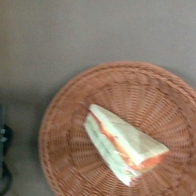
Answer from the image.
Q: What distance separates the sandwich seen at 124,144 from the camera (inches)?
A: 18.2
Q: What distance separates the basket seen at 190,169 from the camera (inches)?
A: 20.7
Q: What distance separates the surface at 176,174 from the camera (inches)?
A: 21.2
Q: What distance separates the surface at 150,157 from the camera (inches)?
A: 18.1
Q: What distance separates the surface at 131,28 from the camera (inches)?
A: 20.8
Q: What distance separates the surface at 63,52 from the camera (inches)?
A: 21.9
